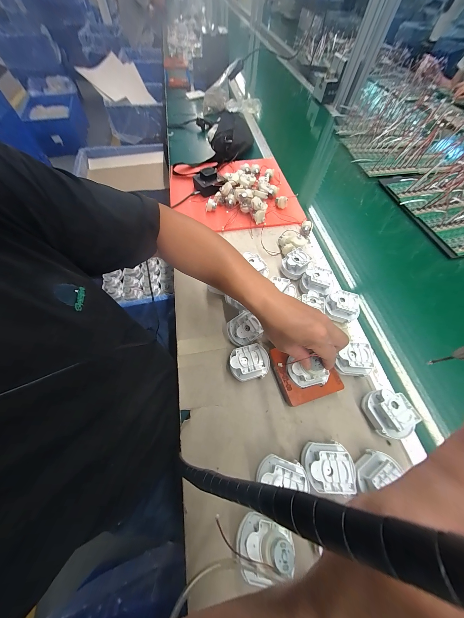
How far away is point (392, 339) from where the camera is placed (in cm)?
73.1

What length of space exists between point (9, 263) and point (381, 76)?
7.217 feet

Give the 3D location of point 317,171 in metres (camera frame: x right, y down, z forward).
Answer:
(0.448, -0.723, 1.030)

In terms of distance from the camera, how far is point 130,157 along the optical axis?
3.461 feet

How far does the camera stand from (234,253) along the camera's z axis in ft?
0.956

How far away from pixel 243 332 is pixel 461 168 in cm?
84.7

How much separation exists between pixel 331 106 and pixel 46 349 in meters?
1.504

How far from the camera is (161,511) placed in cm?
36.7

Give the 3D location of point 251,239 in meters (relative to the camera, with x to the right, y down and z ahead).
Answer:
(0.052, -0.189, 0.531)

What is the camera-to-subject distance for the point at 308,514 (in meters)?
0.092

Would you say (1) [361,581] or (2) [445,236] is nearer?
(1) [361,581]

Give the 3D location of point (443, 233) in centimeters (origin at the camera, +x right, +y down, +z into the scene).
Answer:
(60.3, -21.5, 55.8)

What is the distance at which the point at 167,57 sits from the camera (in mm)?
1185

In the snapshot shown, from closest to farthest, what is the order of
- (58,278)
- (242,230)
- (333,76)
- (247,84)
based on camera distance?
(58,278)
(242,230)
(333,76)
(247,84)

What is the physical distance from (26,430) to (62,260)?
16.4 centimetres

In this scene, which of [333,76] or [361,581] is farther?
[333,76]

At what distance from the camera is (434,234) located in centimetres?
56.6

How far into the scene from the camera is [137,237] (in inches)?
10.78

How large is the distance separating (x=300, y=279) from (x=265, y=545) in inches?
16.76

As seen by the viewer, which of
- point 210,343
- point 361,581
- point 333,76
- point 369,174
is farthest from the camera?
point 333,76

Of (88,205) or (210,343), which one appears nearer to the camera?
(88,205)

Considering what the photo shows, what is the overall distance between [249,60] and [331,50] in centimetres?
58.6

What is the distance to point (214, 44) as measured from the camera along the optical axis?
36.04 inches
